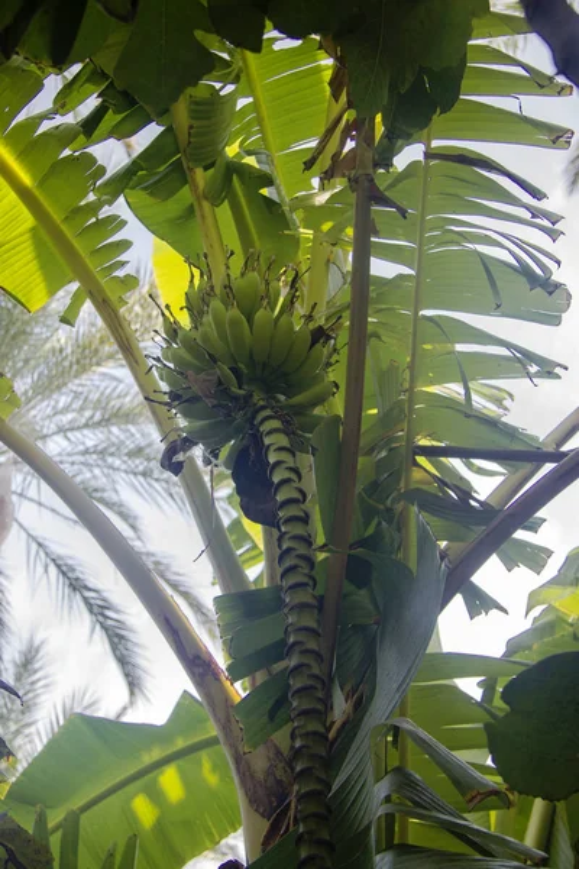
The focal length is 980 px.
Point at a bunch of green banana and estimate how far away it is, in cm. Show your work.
Position in the image: (242, 354)
Edges: (170, 403), (311, 316)
Apparent span = sqrt((311 - 170)^2 + (403 - 316)^2) = 166 px
Physical span ≈ 31.4 cm
Distance = focal length * physical span / apparent span = 980 * 31.4 / 166 = 185.4 cm
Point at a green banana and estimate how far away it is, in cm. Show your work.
Position in the image: (239, 336)
Edges: (233, 307), (245, 367)
Apparent span = sqrt((245 - 233)^2 + (367 - 307)^2) = 61 px
Physical span ≈ 11.1 cm
Distance = focal length * physical span / apparent span = 980 * 11.1 / 61 = 178.3 cm
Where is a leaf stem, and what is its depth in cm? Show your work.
Position in the image: (408, 442)
Edges: (403, 842), (426, 135)
Apparent span = sqrt((426 - 403)^2 + (842 - 135)^2) = 707 px
Physical span ≈ 138.7 cm
Distance = focal length * physical span / apparent span = 980 * 138.7 / 707 = 192.3 cm
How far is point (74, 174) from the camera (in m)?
2.350
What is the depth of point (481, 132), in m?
2.313
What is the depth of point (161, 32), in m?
1.540
